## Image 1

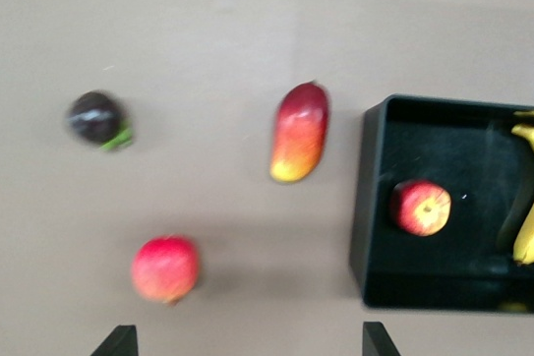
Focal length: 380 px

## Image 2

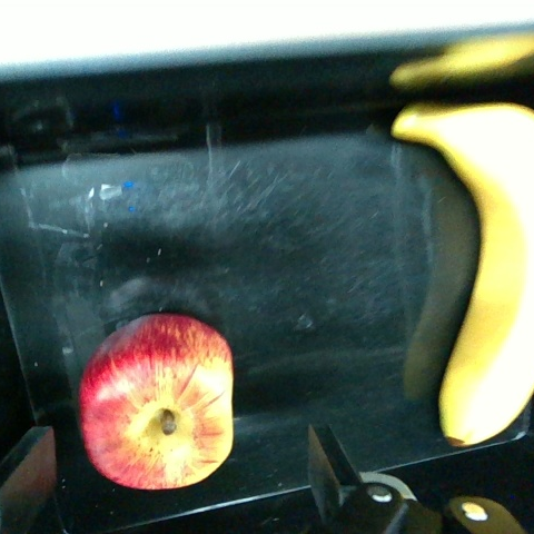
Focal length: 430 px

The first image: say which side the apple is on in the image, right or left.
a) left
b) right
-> b
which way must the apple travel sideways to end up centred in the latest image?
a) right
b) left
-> a
